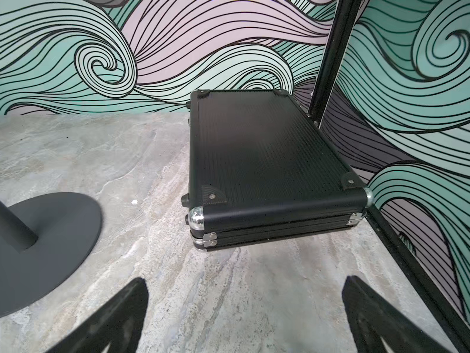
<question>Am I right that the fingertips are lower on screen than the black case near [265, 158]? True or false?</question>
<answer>true</answer>
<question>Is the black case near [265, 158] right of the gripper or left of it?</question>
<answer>right</answer>
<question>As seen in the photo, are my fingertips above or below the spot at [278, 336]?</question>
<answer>above</answer>
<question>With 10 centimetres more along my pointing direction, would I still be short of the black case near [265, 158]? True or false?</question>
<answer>true</answer>
